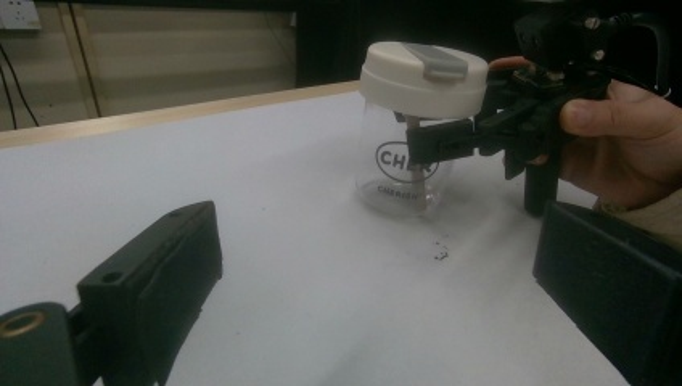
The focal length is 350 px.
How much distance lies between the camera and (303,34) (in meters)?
1.810

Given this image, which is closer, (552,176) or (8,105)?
(552,176)

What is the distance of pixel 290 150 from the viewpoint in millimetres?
352

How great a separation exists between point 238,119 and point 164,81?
52.38 inches

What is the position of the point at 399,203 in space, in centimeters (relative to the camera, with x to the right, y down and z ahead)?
(4.2, 0.7, 25.2)

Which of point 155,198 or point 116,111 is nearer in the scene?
point 155,198

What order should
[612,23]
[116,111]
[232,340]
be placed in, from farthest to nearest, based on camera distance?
[116,111] > [612,23] > [232,340]

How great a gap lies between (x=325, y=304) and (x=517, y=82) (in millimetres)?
194

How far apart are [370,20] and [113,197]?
1.327m

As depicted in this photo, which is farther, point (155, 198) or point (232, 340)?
point (155, 198)

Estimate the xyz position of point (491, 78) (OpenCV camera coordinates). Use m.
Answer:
(0.113, -0.087, 0.261)

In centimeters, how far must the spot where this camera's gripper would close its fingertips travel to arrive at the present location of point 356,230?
13.9

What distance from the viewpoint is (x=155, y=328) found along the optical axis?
2.44 inches

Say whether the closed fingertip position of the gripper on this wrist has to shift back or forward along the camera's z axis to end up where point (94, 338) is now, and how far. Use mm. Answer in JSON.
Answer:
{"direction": "back", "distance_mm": 57}

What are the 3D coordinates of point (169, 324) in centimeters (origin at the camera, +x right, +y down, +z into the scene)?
(-3.3, 2.5, 6.6)

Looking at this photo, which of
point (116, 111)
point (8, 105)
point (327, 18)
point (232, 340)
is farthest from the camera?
point (327, 18)

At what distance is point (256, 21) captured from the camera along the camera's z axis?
5.512 ft

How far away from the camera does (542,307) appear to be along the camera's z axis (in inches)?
8.07

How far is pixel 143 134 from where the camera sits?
345mm

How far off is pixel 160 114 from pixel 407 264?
0.390m

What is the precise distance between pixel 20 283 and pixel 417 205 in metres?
0.240

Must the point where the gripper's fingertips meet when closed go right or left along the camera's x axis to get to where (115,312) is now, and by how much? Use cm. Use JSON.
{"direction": "left", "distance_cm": 4.7}

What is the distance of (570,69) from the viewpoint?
0.680 feet

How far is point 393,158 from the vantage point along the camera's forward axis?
23.5 centimetres

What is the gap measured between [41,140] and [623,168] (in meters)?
0.512

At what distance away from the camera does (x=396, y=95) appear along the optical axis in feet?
0.683

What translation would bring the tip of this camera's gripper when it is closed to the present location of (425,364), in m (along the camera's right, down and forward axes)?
(0.031, 0.074, 0.053)
